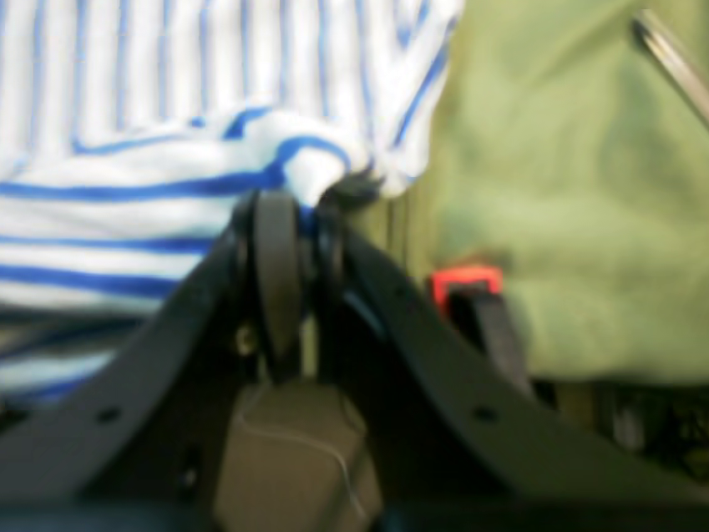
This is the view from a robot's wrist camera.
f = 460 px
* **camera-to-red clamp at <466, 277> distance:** 20 centimeters
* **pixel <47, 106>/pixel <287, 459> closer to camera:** pixel <47, 106>
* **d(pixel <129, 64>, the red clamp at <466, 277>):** 16 centimeters
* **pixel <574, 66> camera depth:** 22 centimeters
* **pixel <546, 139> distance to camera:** 22 centimeters
